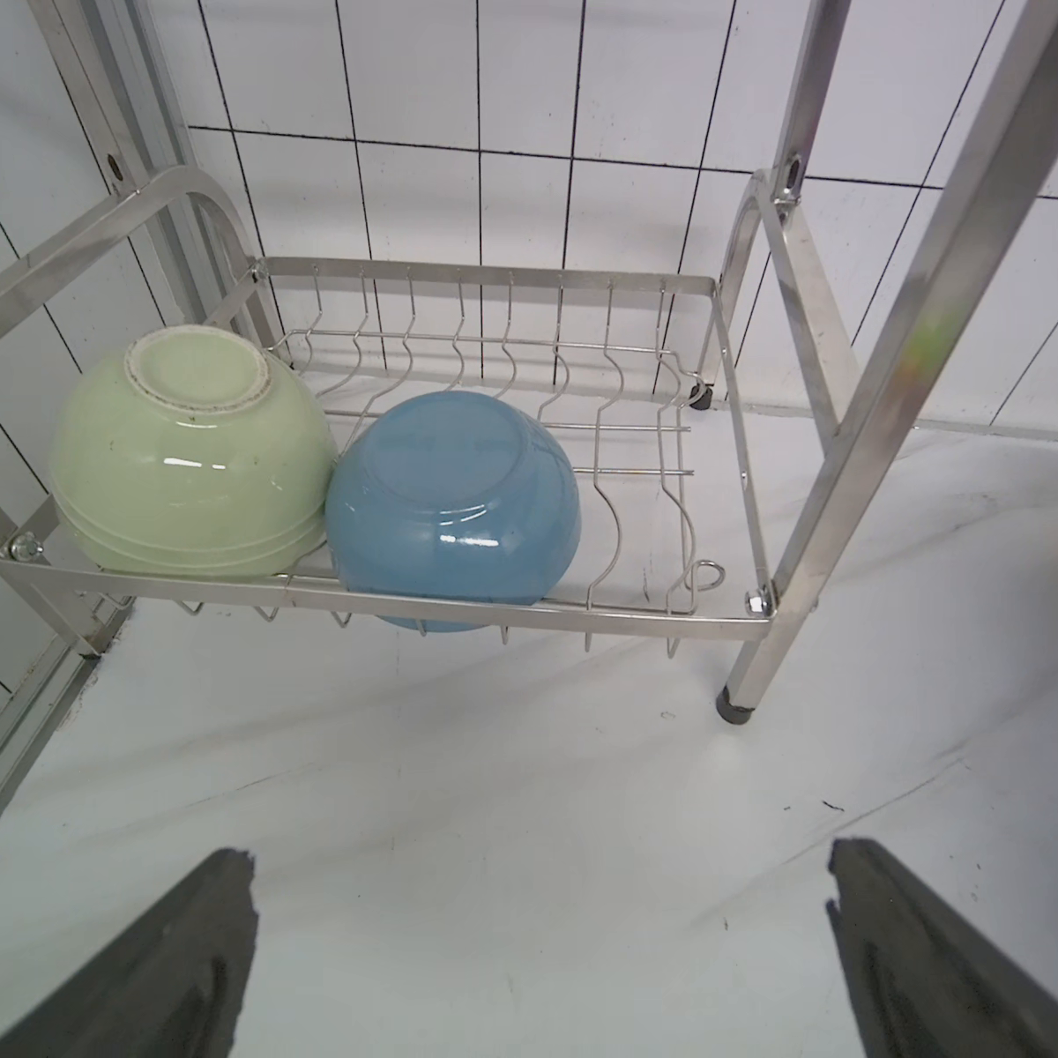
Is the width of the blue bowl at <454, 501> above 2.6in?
yep
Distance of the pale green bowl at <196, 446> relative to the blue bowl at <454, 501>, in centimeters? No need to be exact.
9
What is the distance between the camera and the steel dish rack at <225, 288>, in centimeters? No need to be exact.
36
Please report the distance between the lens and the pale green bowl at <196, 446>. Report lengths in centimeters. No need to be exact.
21
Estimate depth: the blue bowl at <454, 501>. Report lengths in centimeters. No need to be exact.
22
